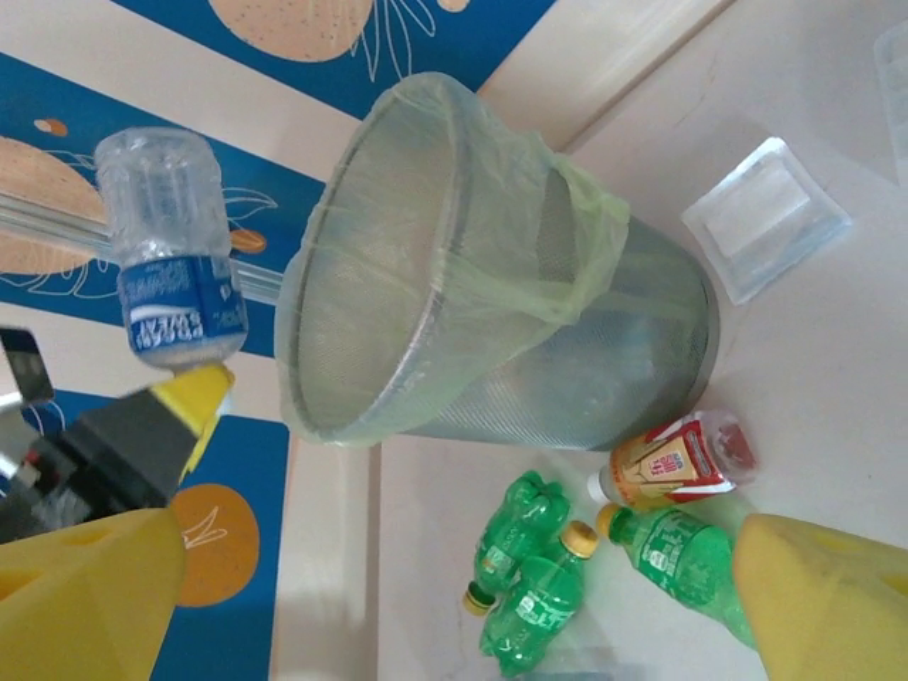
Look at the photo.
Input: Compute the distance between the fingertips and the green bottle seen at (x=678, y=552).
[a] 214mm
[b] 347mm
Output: [b] 347mm
